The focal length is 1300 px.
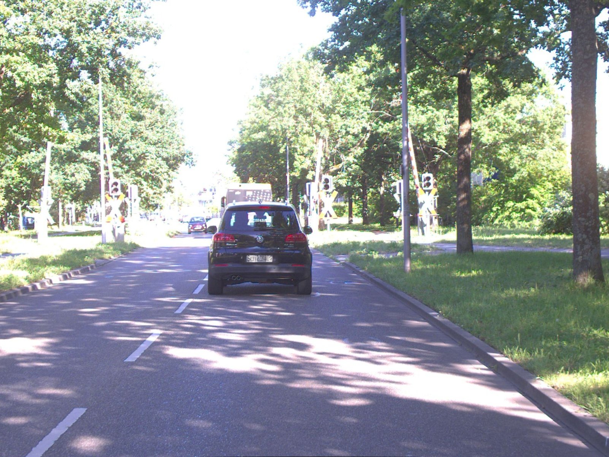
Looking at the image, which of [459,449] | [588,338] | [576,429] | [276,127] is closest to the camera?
[459,449]

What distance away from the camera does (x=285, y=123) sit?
71.8 metres

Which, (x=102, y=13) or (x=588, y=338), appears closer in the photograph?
(x=588, y=338)

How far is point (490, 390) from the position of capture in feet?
36.4

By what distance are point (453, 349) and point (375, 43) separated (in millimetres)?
15734

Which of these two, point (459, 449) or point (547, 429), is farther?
point (547, 429)

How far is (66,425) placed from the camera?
9.07 metres

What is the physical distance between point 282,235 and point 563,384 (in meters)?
11.7

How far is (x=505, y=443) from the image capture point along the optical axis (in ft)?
28.2

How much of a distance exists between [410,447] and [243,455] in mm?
1151

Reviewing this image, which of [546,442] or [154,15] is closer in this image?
[546,442]

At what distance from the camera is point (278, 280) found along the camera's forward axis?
22.3m

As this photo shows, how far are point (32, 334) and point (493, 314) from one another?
5771 mm

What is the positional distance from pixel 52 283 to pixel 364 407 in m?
18.9

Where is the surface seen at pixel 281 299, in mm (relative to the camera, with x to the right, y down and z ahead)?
(-377, 1180, 21729)

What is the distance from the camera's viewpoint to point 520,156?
7979 centimetres

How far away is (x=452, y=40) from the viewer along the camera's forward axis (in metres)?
29.2

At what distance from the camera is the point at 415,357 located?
44.5ft

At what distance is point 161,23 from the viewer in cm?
3579

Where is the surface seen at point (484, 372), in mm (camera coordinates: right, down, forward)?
(1699, 1351, 12339)

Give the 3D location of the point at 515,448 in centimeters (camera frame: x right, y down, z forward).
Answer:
(135, 140, 838)

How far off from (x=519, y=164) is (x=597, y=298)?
60187 millimetres

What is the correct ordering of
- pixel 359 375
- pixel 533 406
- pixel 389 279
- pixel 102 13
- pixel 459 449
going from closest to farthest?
pixel 459 449 < pixel 533 406 < pixel 359 375 < pixel 389 279 < pixel 102 13
